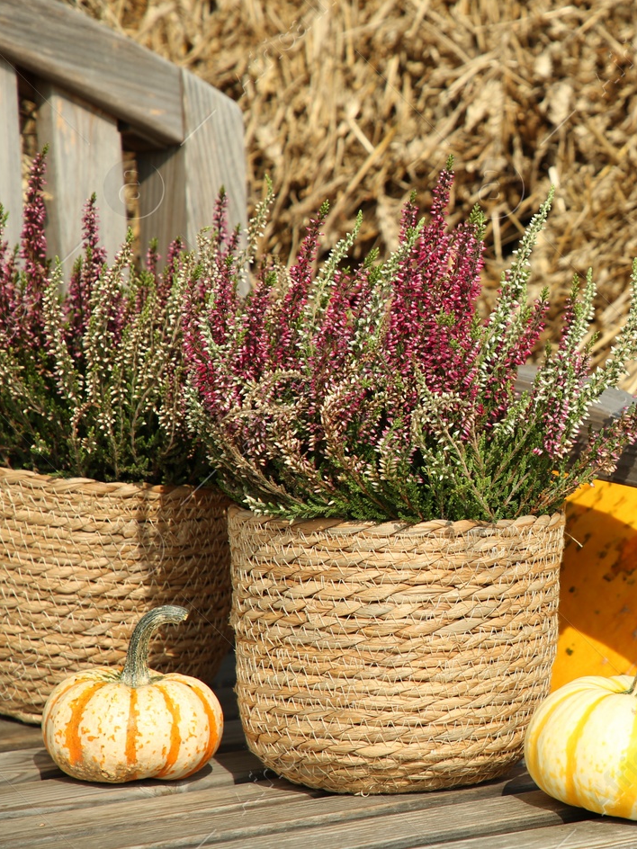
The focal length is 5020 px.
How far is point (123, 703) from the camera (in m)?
2.813
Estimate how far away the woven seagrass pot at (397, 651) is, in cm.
278.6
